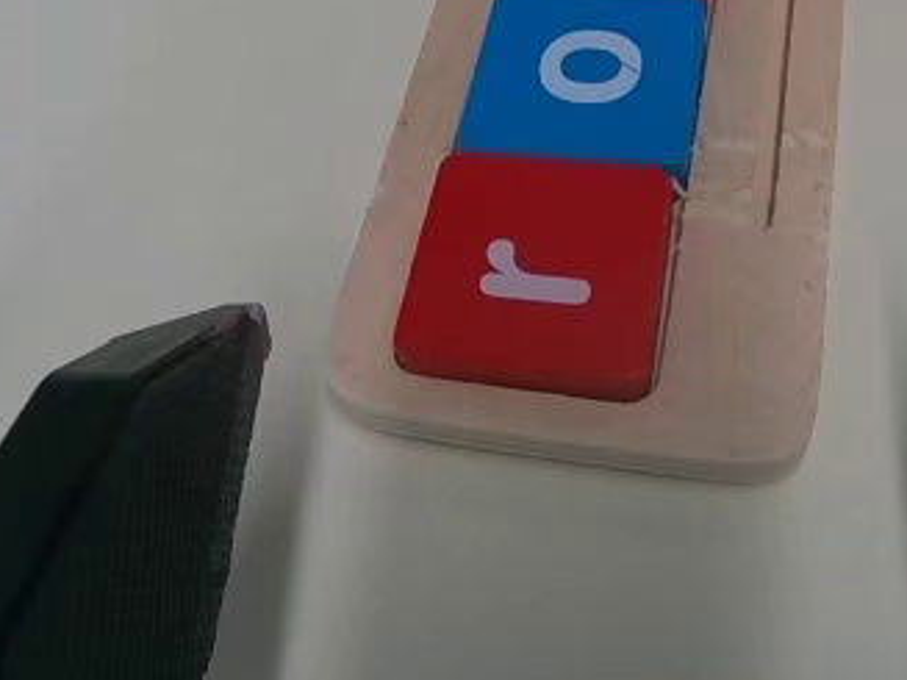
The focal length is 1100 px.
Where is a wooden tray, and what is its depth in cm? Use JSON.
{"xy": [728, 414], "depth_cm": 11.8}
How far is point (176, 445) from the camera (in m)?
0.081
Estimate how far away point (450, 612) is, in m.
0.119
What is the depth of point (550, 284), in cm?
12.1
